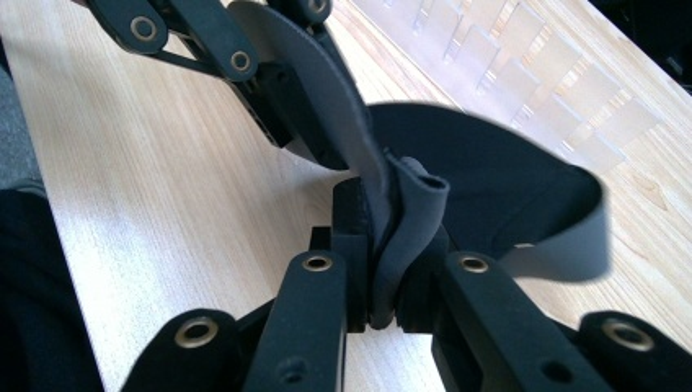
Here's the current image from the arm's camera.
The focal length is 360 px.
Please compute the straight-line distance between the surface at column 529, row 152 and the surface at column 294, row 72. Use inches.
Close to 5.9 in.
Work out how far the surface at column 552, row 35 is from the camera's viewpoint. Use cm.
I'd say 28.5 cm.
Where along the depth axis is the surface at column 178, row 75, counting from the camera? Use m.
Maybe 0.266 m.
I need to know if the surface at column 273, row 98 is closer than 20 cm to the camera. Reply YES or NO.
YES
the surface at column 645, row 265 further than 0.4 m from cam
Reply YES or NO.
NO
